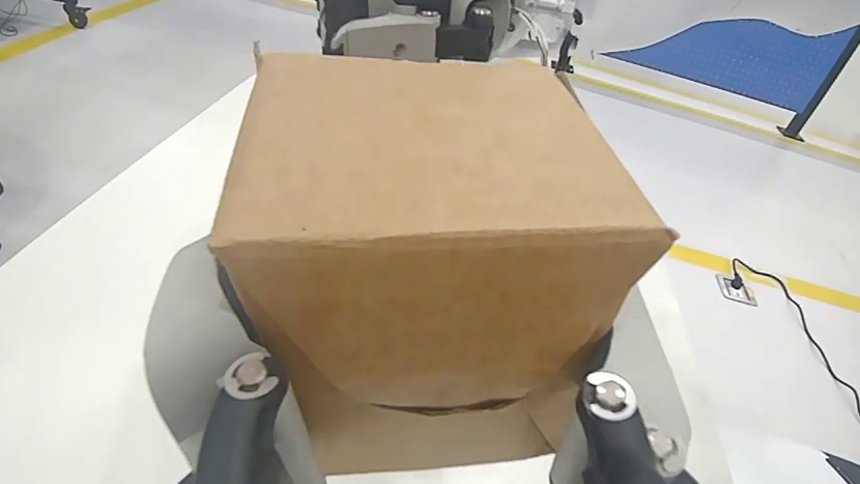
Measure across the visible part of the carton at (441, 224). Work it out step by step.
Actual size ≈ 10.0 cm
Endpoints: (431, 469), (449, 62)
Size in pixels = √((449 − 431)² + (469 − 62)²) = 407 px
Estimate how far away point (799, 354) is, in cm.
149.7
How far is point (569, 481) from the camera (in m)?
0.093
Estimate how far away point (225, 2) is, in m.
2.705
